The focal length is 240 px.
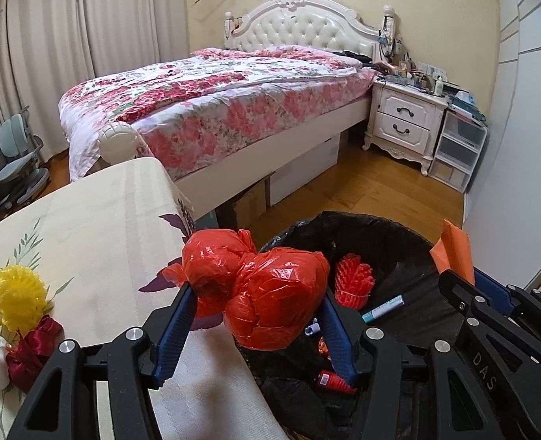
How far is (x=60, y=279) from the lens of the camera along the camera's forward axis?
5.64 inches

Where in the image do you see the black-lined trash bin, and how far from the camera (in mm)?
[393, 232], 292 mm

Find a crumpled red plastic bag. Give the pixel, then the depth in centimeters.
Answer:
[259,287], 9.1 centimeters

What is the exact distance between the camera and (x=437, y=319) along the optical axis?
0.727 feet

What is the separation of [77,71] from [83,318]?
2864 mm

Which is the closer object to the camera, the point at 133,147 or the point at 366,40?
the point at 133,147

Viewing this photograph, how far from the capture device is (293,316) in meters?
0.089

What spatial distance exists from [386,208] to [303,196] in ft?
1.492

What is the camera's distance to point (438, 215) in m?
1.160

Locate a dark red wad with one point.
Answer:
[34,350]

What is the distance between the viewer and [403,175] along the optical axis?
146.4 centimetres

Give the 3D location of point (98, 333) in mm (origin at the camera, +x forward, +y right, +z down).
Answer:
(117, -112, 74)

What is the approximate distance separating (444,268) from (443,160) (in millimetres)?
1674

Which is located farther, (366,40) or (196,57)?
(196,57)

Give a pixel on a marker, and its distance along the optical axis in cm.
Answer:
(381,311), 27.4 cm

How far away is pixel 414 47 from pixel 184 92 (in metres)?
1.841

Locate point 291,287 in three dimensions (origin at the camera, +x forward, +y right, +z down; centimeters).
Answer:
(8.7, 0.8, 2.5)

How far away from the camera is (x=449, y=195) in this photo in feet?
4.296

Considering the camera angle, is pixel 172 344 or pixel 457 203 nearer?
pixel 172 344

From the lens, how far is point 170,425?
8.5 centimetres

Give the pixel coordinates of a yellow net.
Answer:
[15,295]

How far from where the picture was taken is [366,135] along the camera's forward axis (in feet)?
5.370

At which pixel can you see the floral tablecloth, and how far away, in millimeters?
[90,228], 191 millimeters
